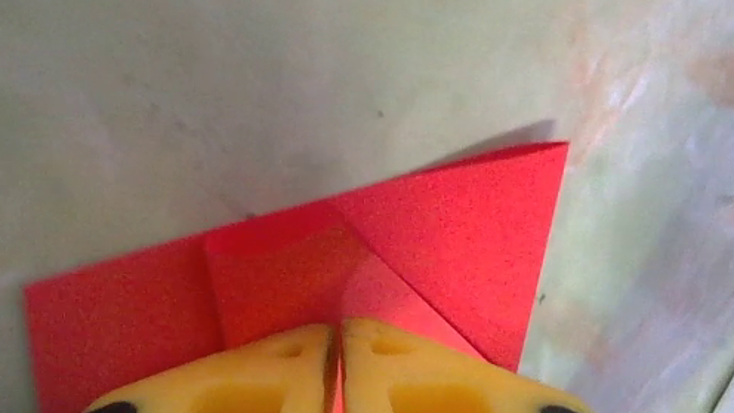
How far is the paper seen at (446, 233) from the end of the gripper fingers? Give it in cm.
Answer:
The paper seen at (446, 233) is 2.4 cm away.
